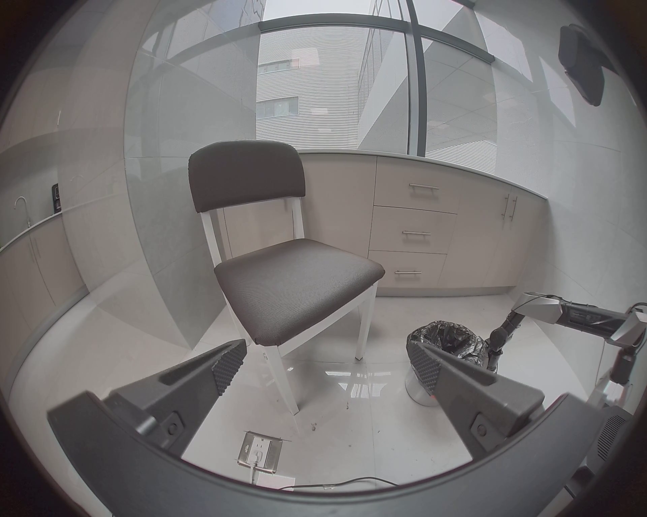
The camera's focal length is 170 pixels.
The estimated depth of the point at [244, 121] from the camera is 918 mm.
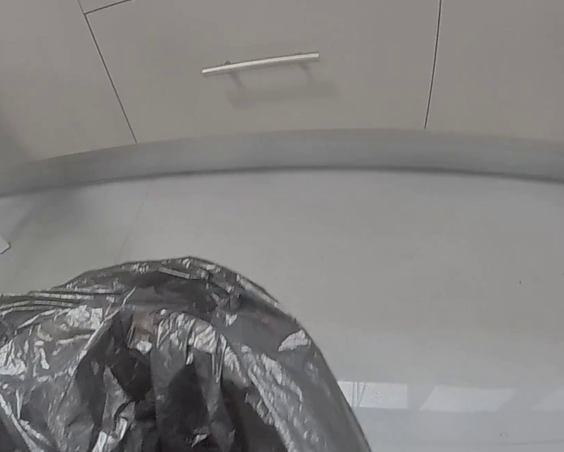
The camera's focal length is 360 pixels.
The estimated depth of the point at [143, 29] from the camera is 445 mm.
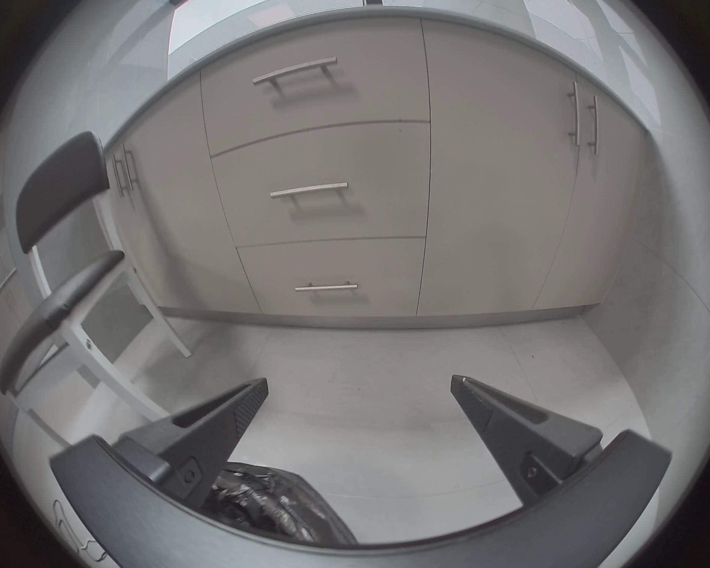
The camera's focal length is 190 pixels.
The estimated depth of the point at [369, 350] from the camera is 563 mm.
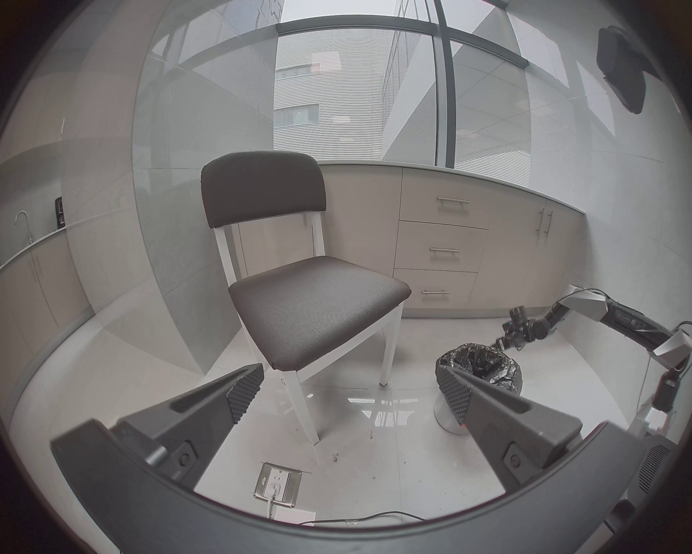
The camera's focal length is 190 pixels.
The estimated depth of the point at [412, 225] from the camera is 772 mm.
